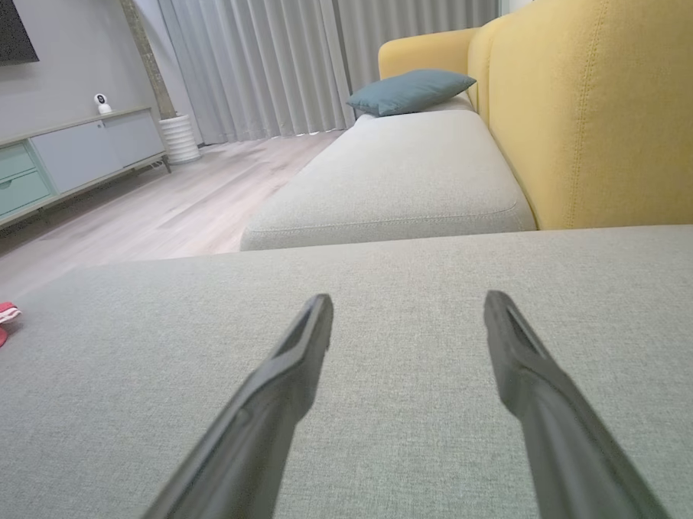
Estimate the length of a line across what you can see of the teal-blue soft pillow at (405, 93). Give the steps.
Real size ≈ 52.2 cm
Edge pixels: (357, 108), (467, 75)
Apparent size = √((467 - 357)² + (108 - 75)²) = 115 px
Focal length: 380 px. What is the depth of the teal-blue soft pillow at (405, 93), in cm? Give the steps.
Depth = focal length · real size / apparent size = 380 · 52.2 / 115 = 172.5 cm
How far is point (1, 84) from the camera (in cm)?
203.5
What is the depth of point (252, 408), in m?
0.071
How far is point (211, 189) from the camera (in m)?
2.320
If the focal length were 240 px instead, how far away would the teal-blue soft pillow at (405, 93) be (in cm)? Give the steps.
Depth = focal length · real size / apparent size = 240 · 52.2 / 115 = 108.9 cm
